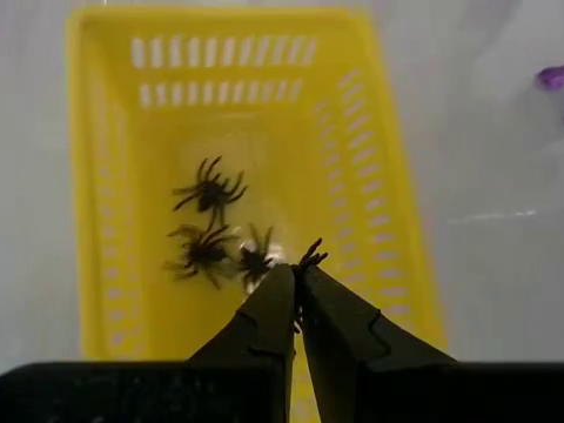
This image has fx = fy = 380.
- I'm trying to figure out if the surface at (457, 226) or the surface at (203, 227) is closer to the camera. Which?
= surface at (203, 227)
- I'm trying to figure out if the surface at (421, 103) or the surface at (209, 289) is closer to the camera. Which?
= surface at (209, 289)
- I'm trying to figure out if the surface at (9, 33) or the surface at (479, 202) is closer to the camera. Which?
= surface at (9, 33)
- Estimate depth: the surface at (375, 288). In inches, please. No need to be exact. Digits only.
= 6
